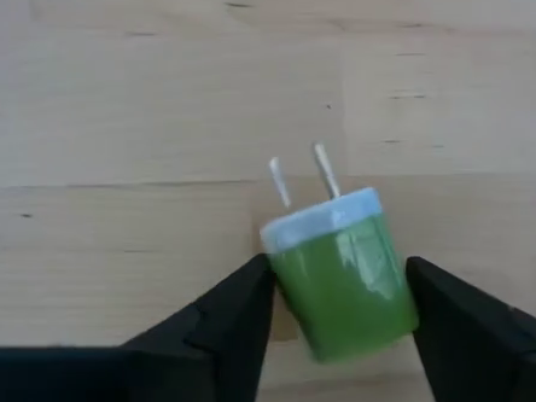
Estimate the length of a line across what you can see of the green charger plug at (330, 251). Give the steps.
Actual size ≈ 3.0 cm
Opposite edges: (275, 272), (388, 231)
Size in pixels = sqrt((388 - 275)^2 + (272 - 231)^2) = 120 px
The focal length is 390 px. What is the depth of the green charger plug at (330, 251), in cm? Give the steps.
Distance = focal length * actual size / size in pixels = 390 * 3.0 / 120 = 9.8 cm
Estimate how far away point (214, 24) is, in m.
0.12
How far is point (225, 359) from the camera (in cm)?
6.4
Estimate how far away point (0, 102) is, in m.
0.12
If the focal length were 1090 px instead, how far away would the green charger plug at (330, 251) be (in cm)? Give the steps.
Distance = focal length * actual size / size in pixels = 1090 * 3.0 / 120 = 27.2 cm
